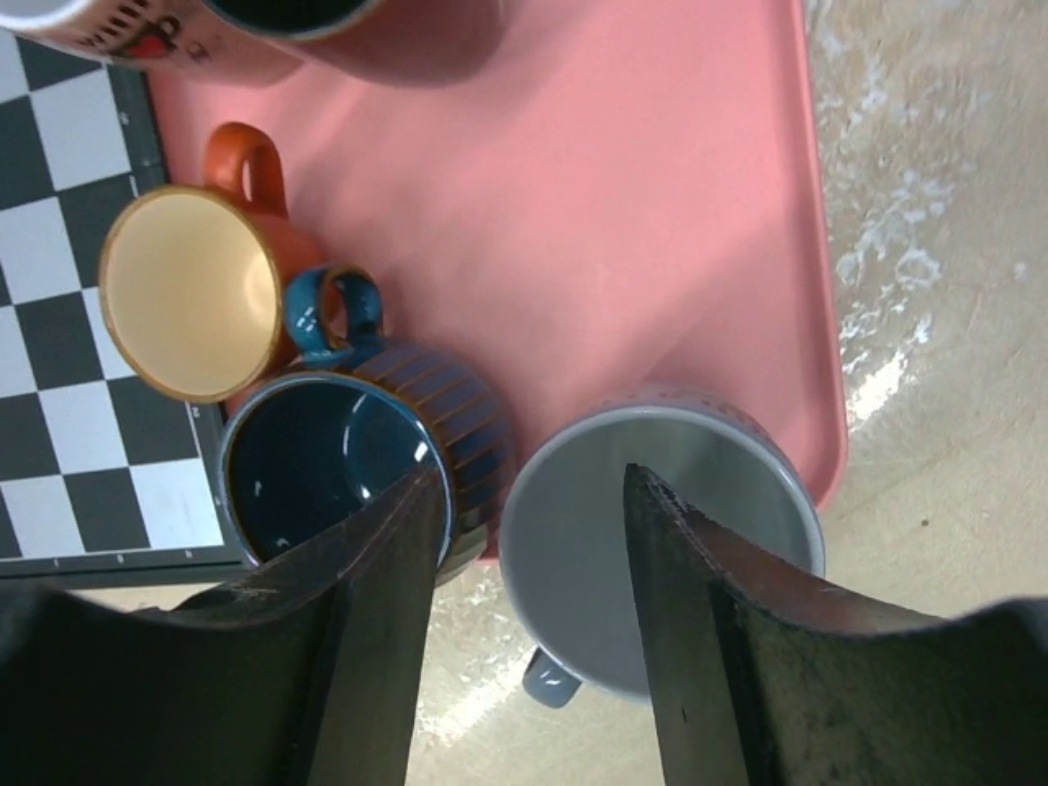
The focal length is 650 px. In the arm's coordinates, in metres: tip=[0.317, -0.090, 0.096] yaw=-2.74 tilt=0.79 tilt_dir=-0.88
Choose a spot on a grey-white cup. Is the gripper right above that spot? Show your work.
Grey-white cup: at (562, 536)
Going straight down, the gripper lands at: (532, 479)
Error right in the picture ≈ 0.005 m
Error up in the picture ≈ -0.016 m
Picture right, in the arm's axes = (cos(yaw), sin(yaw)) = (cos(-2.74), sin(-2.74)) = (-0.920, -0.391)
Picture up, in the arm's axes = (-sin(yaw), cos(yaw)) = (0.391, -0.920)
Move = error right × picture right + error up × picture up = 0.005 × (-0.920, -0.391) + (-0.016) × (0.391, -0.920) = (-0.011, 0.013) m
Goal = tip + move = (0.317, -0.090) + (-0.011, 0.013) = (0.306, -0.077) m
Distance to move = √((-0.011)² + 0.013²) = 0.017 m
Lined up (within 0.02 m)? 0.017 < 0.02, so yes
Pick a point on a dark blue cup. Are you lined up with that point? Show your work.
Dark blue cup: at (357, 449)
Going straight down, the gripper lands at: (532, 479)
Error right in the picture ≈ -0.089 m
Error up in the picture ≈ -0.011 m (measured parallel to the ground, though from here the point appears above the landing spot)
Picture right, in the arm's axes = (cos(yaw), sin(yaw)) = (cos(-2.74), sin(-2.74)) = (-0.920, -0.391)
Picture up, in the arm's axes = (-sin(yaw), cos(yaw)) = (0.391, -0.920)
Move = error right × picture right + error up × picture up = -0.089 × (-0.920, -0.391) + (-0.011) × (0.391, -0.920) = (0.078, 0.045) m
Goal = tip + move = (0.317, -0.090) + (0.078, 0.045) = (0.395, -0.045) m
Distance to move = √(0.078² + 0.045²) = 0.090 m
Lined up (within 0.02 m)? 0.090 ≥ 0.02, so no
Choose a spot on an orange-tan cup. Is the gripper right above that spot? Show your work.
Orange-tan cup: at (198, 261)
Going straight down, the gripper lands at: (532, 479)
Error right in the picture ≈ -0.108 m
Error up in the picture ≈ 0.055 m
Picture right, in the arm's axes = (cos(yaw), sin(yaw)) = (cos(-2.74), sin(-2.74)) = (-0.920, -0.391)
Picture up, in the arm's axes = (-sin(yaw), cos(yaw)) = (0.391, -0.920)
Move = error right × picture right + error up × picture up = -0.108 × (-0.920, -0.391) + 0.055 × (0.391, -0.920) = (0.121, -0.008) m
Goal = tip + move = (0.317, -0.090) + (0.121, -0.008) = (0.438, -0.098) m
Distance to move = √(0.121² + (-0.008)²) = 0.121 m
Lined up (within 0.02 m)? 0.121 ≥ 0.02, so no
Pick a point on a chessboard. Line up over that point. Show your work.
Chessboard: at (107, 492)
Going straight down, the gripper lands at: (532, 479)
Error right in the picture ≈ -0.197 m
Error up in the picture ≈ -0.032 m
Picture right, in the arm's axes = (cos(yaw), sin(yaw)) = (cos(-2.74), sin(-2.74)) = (-0.920, -0.391)
Picture up, in the arm's axes = (-sin(yaw), cos(yaw)) = (0.391, -0.920)
Move = error right × picture right + error up × picture up = -0.197 × (-0.920, -0.391) + (-0.032) × (0.391, -0.920) = (0.169, 0.106) m
Goal = tip + move = (0.317, -0.090) + (0.169, 0.106) = (0.486, 0.016) m
Distance to move = √(0.169² + 0.106²) = 0.199 m
Already lined up (within 0.02 m)? 0.199 ≥ 0.02, so no
